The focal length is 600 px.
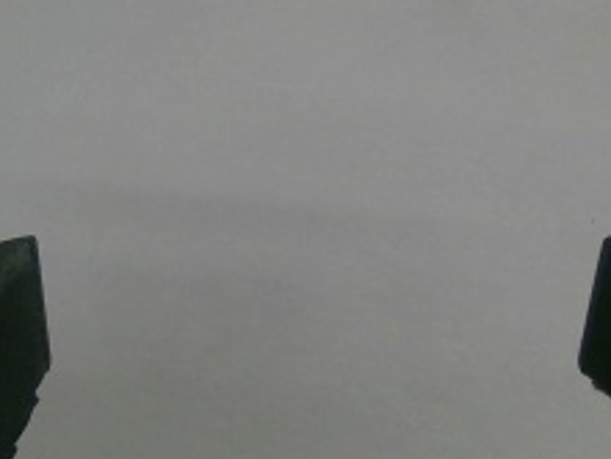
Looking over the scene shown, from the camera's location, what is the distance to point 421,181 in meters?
0.20

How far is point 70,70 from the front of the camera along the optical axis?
0.675 ft

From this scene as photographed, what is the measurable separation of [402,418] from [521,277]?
6.3cm

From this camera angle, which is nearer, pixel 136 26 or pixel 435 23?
pixel 136 26

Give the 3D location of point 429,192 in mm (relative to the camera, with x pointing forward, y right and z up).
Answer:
(201, 40, 12)

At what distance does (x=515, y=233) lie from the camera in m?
0.20

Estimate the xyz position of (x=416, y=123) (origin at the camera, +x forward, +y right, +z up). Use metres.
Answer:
(0.221, 0.039, 0.038)

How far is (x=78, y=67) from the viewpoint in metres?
0.21

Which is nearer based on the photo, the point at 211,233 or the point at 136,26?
the point at 211,233

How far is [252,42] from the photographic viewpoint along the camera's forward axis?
0.23m

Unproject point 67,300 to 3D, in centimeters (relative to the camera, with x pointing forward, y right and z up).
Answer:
(15.3, -6.3, -1.9)

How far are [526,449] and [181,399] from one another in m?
0.09

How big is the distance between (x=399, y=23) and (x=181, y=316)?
168mm

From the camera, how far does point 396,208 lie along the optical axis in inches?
7.62

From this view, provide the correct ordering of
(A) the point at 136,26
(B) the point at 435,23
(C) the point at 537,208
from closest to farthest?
1. (C) the point at 537,208
2. (A) the point at 136,26
3. (B) the point at 435,23

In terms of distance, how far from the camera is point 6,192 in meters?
0.17

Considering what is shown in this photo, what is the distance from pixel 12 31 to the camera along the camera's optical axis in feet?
0.70

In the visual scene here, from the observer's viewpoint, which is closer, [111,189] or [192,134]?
[111,189]

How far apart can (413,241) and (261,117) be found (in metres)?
0.07

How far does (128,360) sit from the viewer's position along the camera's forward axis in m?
0.15

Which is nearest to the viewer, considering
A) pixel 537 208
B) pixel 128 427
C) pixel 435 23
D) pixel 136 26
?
pixel 128 427

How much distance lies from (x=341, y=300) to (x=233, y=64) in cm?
10.4
